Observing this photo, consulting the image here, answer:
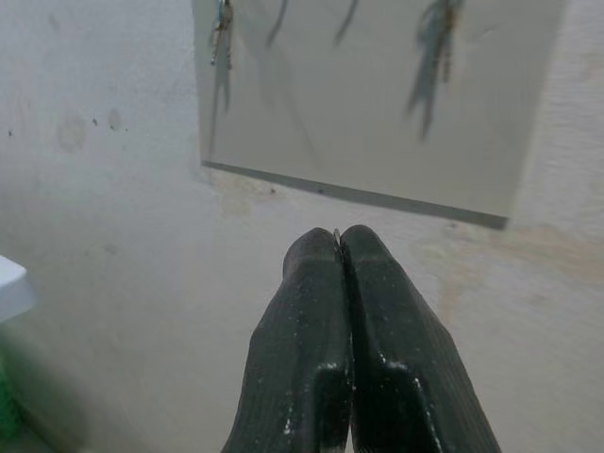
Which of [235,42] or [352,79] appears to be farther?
[235,42]

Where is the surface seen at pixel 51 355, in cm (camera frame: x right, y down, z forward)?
(-53.2, 28.1, 80.4)

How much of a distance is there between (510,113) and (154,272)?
44.5 cm

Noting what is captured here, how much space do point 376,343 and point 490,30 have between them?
0.791 feet

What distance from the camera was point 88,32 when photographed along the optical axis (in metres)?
0.43

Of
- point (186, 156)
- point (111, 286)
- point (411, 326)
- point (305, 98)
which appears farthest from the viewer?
point (111, 286)

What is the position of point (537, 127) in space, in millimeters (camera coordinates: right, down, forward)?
(146, -59, 236)

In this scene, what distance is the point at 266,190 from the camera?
0.36 meters

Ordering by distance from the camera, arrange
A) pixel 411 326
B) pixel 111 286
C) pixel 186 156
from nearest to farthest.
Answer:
pixel 411 326
pixel 186 156
pixel 111 286

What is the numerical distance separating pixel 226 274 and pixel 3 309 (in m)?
0.24

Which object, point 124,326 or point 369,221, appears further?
point 124,326

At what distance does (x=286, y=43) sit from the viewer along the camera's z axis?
0.30m

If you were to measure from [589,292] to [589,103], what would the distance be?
0.396ft

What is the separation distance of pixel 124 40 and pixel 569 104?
1.353ft

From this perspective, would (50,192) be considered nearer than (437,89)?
No

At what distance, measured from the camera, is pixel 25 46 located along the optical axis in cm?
50.5

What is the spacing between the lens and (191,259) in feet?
1.50

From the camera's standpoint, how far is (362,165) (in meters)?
0.30

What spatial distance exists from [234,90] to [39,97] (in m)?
0.36

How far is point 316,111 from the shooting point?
0.31m

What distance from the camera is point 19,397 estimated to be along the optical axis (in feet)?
3.06

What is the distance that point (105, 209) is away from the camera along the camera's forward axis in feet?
1.72

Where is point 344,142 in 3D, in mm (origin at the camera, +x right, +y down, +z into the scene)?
(34, -64, 305)
